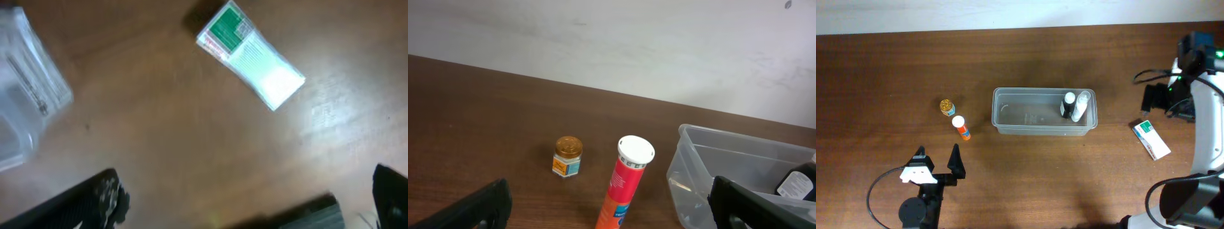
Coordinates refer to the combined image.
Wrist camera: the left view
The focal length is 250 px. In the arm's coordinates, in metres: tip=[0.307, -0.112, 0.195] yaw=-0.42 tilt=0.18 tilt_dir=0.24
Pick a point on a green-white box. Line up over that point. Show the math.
Green-white box: at (251, 55)
Going straight down, the gripper lands at: (213, 68)
Error right in the image: about 0.038 m
Error up in the image: about 0.020 m
Image right, in the arm's axes = (cos(yaw), sin(yaw)) = (cos(-0.42), sin(-0.42)) = (0.913, -0.408)
Image up, in the arm's axes = (-sin(yaw), cos(yaw)) = (0.408, 0.913)
Move = error right * image right + error up * image up = 0.038 * (0.913, -0.408) + 0.020 * (0.408, 0.913) = (0.043, 0.003) m
New position = tip + move = (0.307, -0.112) + (0.043, 0.003) = (0.350, -0.109) m
Distance to move = sqrt(0.043^2 + 0.003^2) = 0.043 m
Lined up before the move (within 0.02 m)? 0.043 >= 0.02, so no
